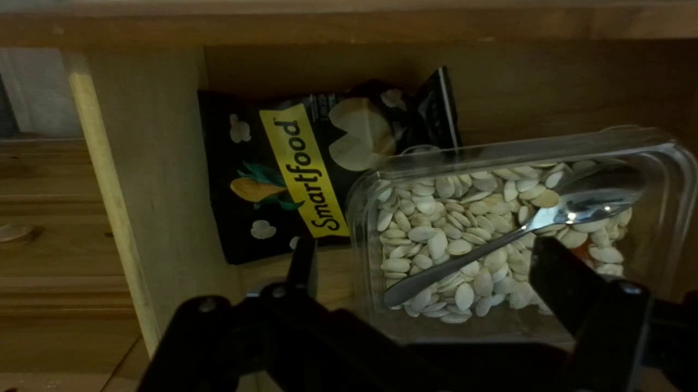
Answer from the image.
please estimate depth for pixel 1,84 31.8 inches
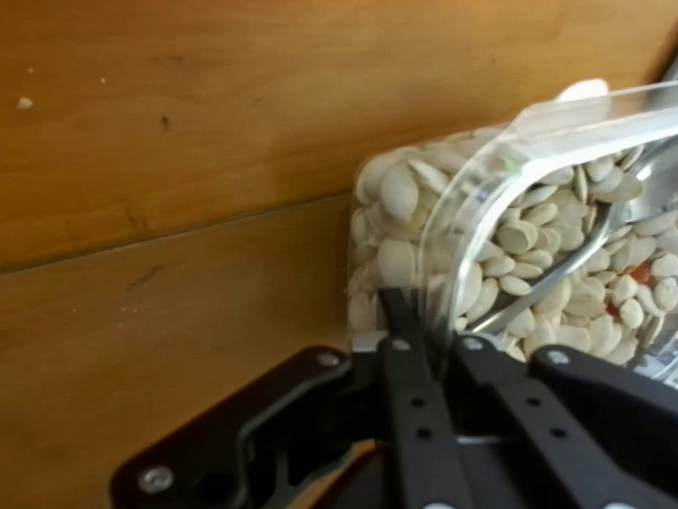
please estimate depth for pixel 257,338 7.4 inches
